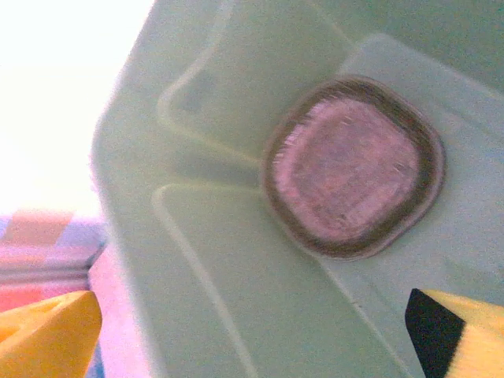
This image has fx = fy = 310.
Q: Is the plates located at [352, 168] more than 9 centimeters distant from the gripper fingertips along a straight line?
A: yes
Q: To place the plates located at [352, 168] at the bin located at [237, 300], which direction across the image would it travel, left or right?
A: left
Q: Does the bin located at [237, 300] need to move down or up in the image so that it reaches the plates located at [352, 168]?
A: up
Q: would the gripper's fingertips end up beyond the bin located at [237, 300] after going 4.1 centimeters forward?
A: no
